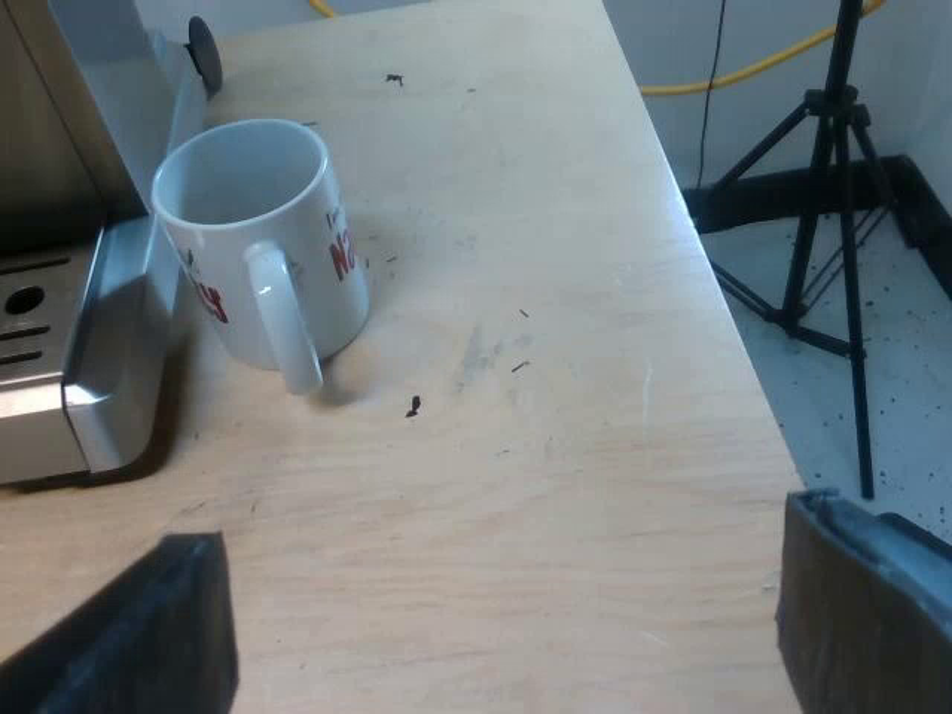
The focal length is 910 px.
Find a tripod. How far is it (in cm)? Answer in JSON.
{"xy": [851, 265], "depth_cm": 119.9}
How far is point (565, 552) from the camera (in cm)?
37.9
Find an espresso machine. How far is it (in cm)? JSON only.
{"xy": [81, 372], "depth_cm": 39.8}
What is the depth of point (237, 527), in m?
0.40
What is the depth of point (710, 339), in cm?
44.8
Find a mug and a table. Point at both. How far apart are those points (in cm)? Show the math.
Mug: at (255, 240), depth: about 39.8 cm
Table: at (565, 446), depth: about 41.4 cm
Difference across the image: about 16.5 cm
Depth difference = 41.4 - 39.8 = 1.6 cm
Total distance = sqrt(difference across the image^2 + depth difference^2) = sqrt(16.5^2 + 1.6^2) = 16.6 cm
